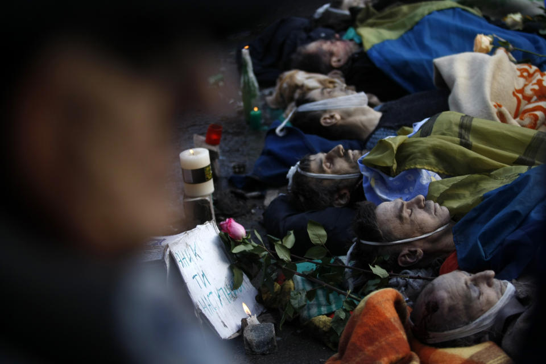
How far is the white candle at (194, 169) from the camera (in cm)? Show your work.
Endpoints: (193, 148), (200, 197)
Actual span ≈ 33.2 cm
Span in the image = √((200 − 193)² + (197 − 148)²) = 49 px
Focal length ≈ 440 px
Depth = focal length × actual span / span in the image = 440 × 33.2 / 49 = 298.1 cm
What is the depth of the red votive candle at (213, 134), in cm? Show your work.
Endpoints: (213, 123), (213, 146)
Actual span ≈ 19.7 cm
Span in the image = 146 − 123 = 23 px
Depth = focal length × actual span / span in the image = 440 × 19.7 / 23 = 376.9 cm
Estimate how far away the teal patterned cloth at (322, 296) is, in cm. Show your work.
Endpoints: (307, 261), (319, 315)
Actual span ≈ 29.5 cm
Span in the image = √((319 − 307)² + (315 − 261)²) = 55 px
Depth = focal length × actual span / span in the image = 440 × 29.5 / 55 = 236.0 cm
